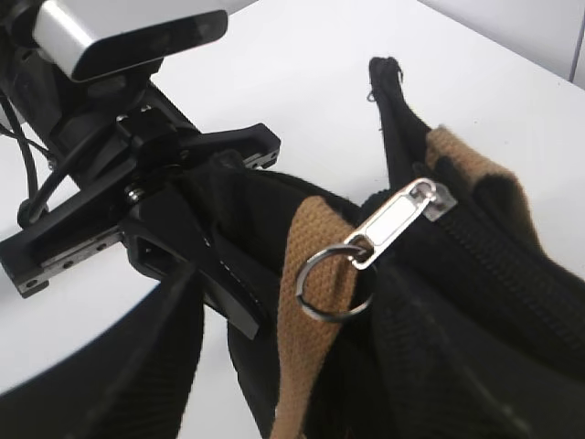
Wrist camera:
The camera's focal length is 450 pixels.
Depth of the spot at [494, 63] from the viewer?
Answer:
0.437 metres
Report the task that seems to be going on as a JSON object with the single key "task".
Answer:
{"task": "working the zipper of a black fabric bag"}
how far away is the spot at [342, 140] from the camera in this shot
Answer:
0.434 metres
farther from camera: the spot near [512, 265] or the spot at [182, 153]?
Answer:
The spot at [182, 153]
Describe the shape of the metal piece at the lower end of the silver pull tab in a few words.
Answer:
a round, open loop
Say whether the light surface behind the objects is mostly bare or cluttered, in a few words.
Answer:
mostly bare
